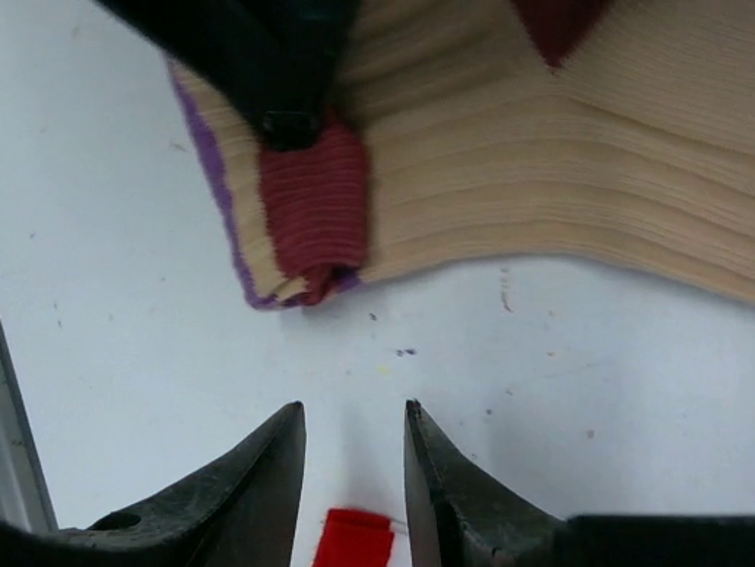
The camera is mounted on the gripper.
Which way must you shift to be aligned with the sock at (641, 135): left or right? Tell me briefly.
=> With respect to the fingers, the sock at (641, 135) is located on the right.
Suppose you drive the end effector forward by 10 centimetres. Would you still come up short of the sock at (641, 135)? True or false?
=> false
